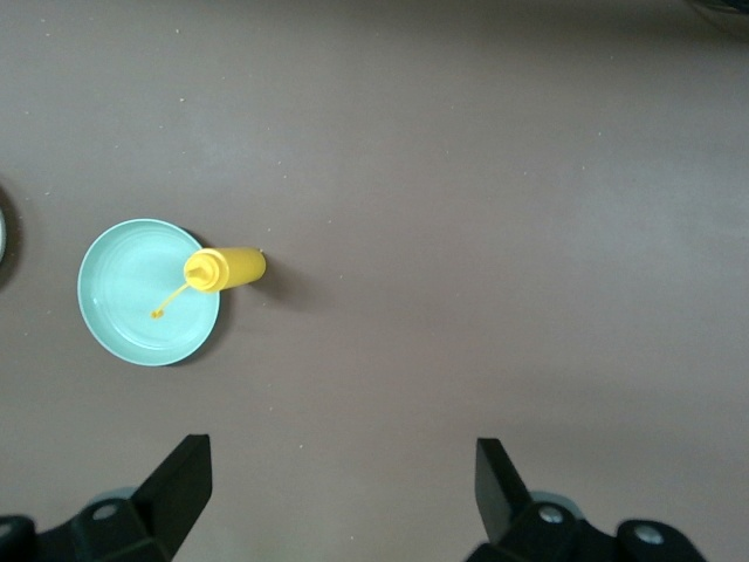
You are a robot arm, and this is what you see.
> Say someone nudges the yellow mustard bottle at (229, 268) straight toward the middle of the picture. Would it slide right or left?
Right.
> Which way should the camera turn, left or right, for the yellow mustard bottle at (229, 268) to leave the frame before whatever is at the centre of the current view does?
Right.
